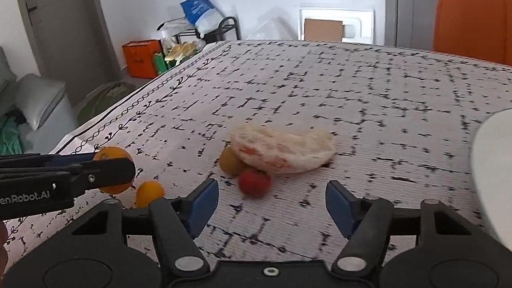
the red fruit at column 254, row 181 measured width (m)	0.02
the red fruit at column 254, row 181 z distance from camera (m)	0.19
